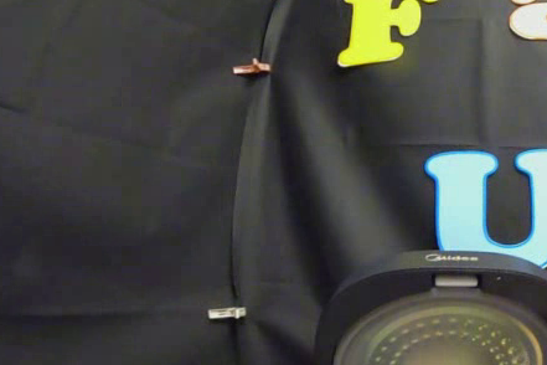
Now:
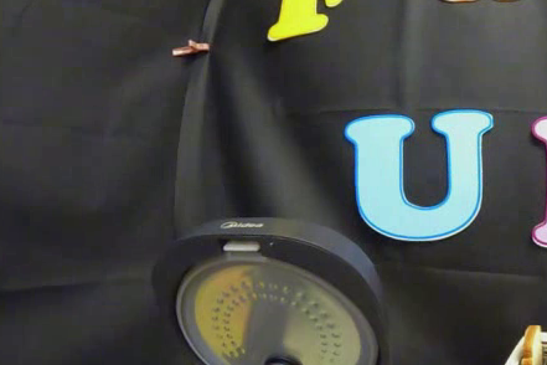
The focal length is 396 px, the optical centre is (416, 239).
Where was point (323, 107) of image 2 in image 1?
[401, 139]
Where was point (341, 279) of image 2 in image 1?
out of view
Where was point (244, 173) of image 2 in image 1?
[312, 204]
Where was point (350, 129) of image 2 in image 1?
[431, 164]
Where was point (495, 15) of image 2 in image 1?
out of view
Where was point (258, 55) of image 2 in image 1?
[326, 80]
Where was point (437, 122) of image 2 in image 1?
[520, 160]
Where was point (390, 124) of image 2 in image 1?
[473, 161]
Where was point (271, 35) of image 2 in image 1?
[341, 60]
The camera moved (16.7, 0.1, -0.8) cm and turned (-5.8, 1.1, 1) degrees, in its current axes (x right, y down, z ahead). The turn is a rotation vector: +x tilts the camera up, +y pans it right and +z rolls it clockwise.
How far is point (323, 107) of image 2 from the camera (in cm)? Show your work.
Same point in image 1: (401, 139)
Lens distortion: too large to triangulate
Depth by eye ≈ 88.3 cm
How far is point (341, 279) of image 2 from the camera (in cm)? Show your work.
Same point in image 1: out of view, so can't triangulate
Depth by eye ≈ 31.8 cm
